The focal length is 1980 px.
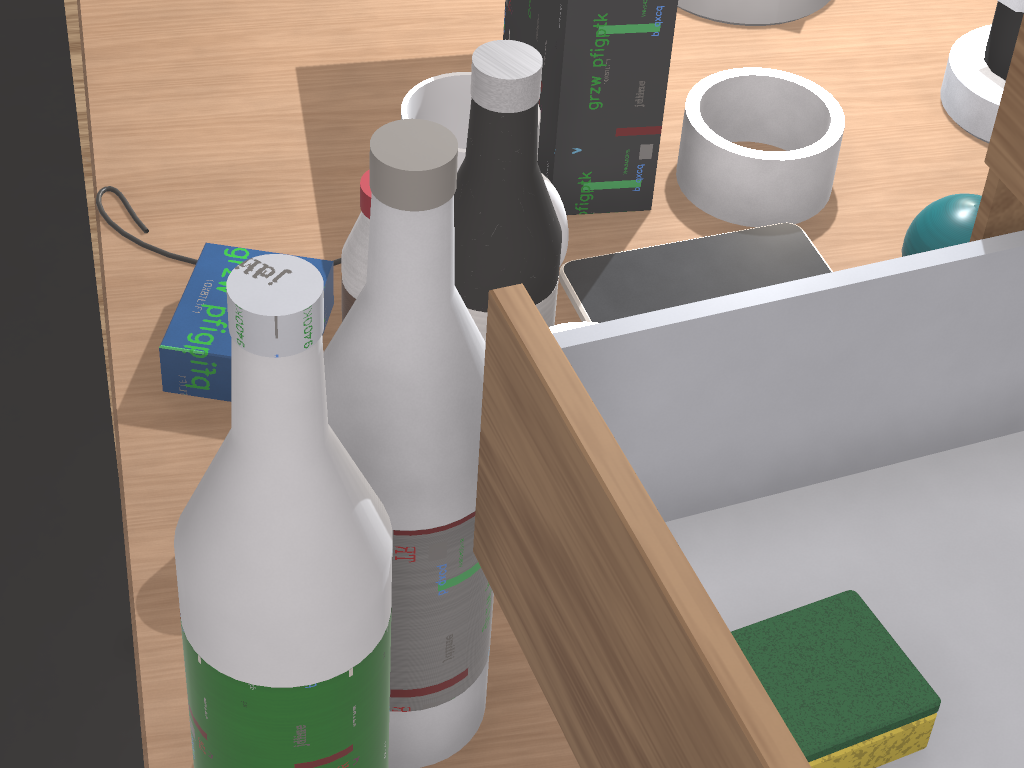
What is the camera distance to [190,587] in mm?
674

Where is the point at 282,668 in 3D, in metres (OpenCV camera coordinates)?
(-0.079, 0.098, 0.681)

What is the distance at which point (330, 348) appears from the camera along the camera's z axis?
2.409ft

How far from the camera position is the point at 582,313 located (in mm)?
1064

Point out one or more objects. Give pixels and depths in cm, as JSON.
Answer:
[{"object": "bottle", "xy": [284, 555], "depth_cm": 65.6}]

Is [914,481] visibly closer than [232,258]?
Yes

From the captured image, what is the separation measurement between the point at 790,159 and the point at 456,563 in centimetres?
43.0

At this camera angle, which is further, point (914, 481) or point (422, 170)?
point (914, 481)

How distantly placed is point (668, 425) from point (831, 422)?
74 mm

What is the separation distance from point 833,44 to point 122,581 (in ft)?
3.201

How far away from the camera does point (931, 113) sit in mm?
1233

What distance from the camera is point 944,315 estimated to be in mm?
737

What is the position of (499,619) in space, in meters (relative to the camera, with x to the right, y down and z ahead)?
(-0.006, 0.109, 0.912)

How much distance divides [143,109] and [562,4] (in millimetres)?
286

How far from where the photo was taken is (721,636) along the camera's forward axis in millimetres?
550

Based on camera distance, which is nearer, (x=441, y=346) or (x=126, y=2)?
(x=441, y=346)

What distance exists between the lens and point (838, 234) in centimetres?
113.8

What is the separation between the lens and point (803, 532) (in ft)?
2.484
